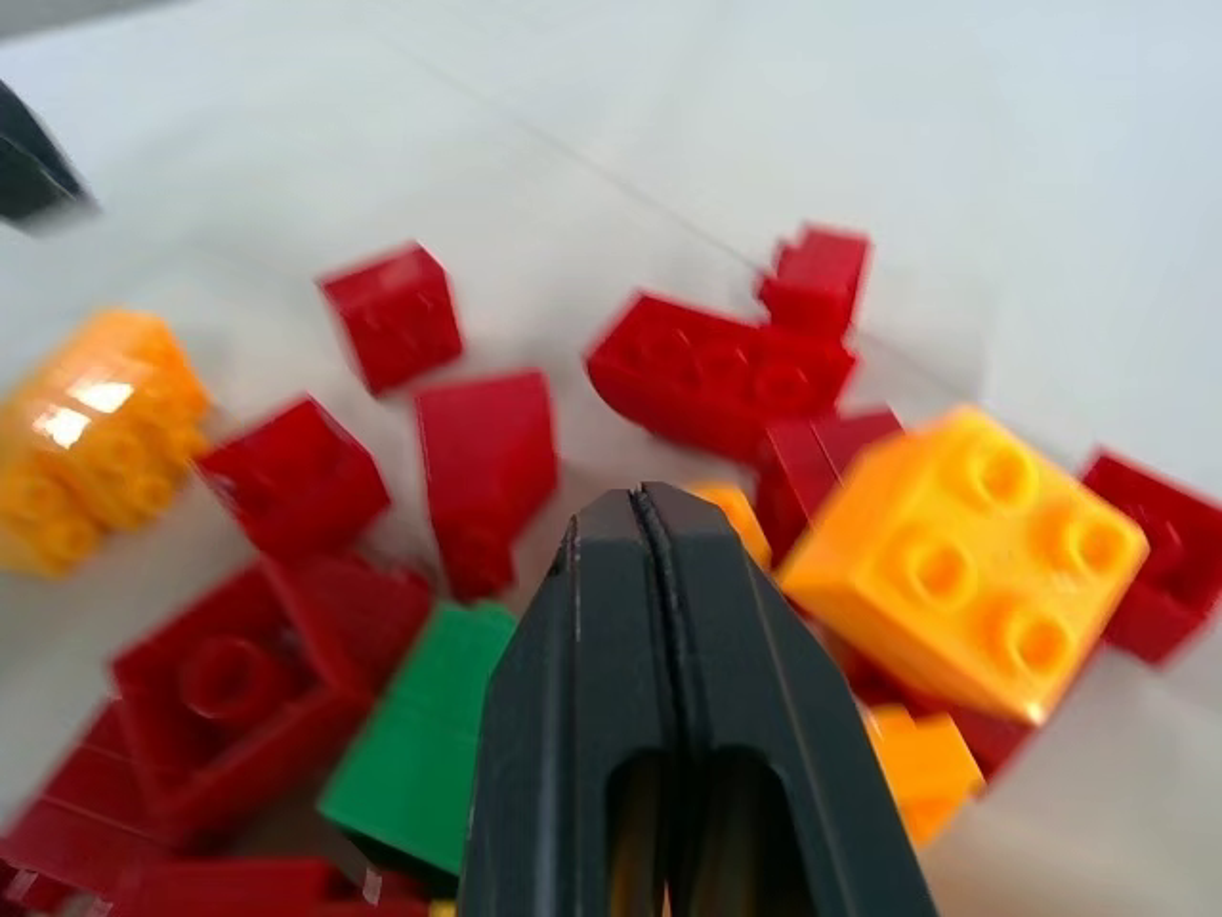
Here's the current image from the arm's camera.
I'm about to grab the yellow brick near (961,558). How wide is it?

It's about 4.4 cm across.

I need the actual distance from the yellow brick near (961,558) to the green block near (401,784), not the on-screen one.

About 8.8 cm, straight-line.

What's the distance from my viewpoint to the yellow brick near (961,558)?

The depth is 11.0 cm.

